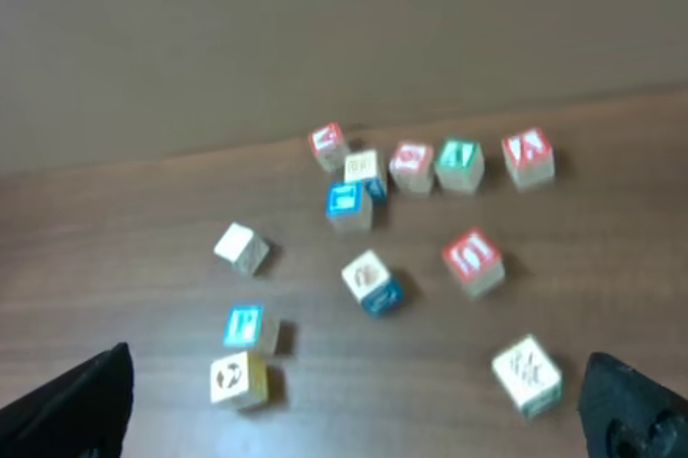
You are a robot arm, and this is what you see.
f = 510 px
Should the end effector go left or right so it's aligned with the pale cube near (529,374)? Answer in a sentence.
Relative to the end effector, the pale cube near (529,374) falls on the right.
Is the pale cube near (529,374) still farther away than 11 centimeters along the line the tool tip is pointing?
Yes.
